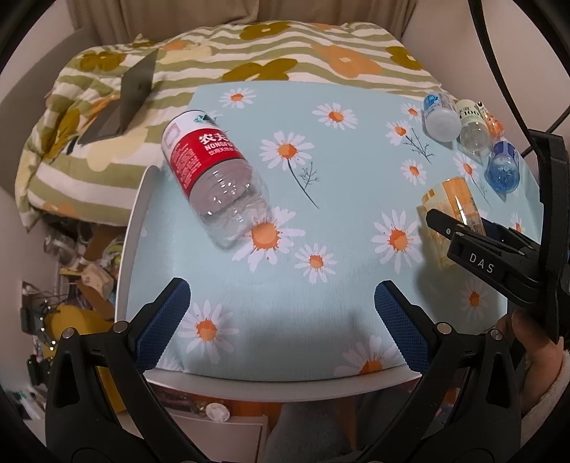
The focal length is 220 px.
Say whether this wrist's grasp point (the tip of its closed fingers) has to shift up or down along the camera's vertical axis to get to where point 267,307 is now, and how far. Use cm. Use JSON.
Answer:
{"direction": "down", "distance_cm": 3.9}

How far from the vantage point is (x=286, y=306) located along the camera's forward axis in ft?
0.56

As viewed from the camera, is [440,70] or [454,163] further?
[440,70]

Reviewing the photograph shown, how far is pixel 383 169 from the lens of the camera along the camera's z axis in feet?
0.77

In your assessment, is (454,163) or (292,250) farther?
(454,163)

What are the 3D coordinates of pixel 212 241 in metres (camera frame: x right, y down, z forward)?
(-0.065, 0.021, 0.193)

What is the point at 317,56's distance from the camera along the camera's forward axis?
0.63m

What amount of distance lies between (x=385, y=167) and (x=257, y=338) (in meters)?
0.23

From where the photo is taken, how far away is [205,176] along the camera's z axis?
15.7 cm

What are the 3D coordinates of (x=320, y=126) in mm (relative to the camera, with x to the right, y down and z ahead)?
(47, -116, 259)

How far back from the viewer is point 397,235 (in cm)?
20.1

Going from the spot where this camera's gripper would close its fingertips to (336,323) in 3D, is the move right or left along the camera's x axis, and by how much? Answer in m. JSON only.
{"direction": "right", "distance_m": 0.044}

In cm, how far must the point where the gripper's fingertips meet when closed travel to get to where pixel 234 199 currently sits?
6.9

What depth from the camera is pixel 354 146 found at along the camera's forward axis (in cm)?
24.8

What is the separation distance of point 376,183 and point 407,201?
0.138 feet

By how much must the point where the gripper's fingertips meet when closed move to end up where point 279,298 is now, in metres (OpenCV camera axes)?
(-0.003, 0.032, 0.044)

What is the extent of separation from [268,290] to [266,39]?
3.401 ft

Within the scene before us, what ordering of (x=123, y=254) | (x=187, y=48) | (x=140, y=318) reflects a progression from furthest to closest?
(x=187, y=48) > (x=123, y=254) > (x=140, y=318)

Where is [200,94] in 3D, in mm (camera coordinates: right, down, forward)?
(-131, -195, 288)

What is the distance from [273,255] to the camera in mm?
191

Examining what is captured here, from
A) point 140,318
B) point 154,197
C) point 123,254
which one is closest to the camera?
point 140,318

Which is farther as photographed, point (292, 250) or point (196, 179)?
point (292, 250)

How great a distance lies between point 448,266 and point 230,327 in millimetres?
229

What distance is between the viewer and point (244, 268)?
185 millimetres

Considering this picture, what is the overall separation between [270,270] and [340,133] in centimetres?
18.6

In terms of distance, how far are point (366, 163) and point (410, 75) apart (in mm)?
810

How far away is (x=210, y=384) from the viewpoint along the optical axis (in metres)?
0.12
